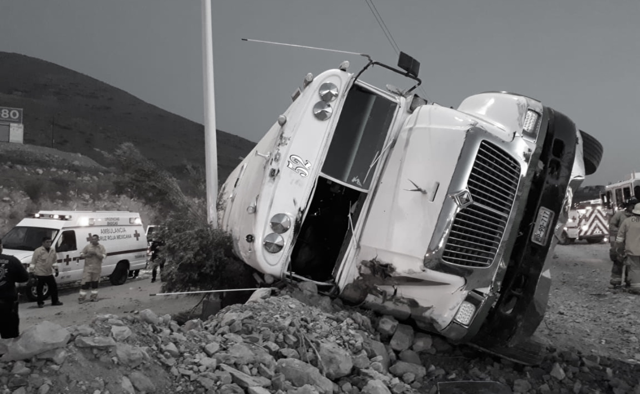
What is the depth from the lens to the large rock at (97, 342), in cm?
259.2
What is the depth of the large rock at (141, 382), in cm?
255.7
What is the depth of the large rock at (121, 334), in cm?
280.1
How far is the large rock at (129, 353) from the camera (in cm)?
263.5
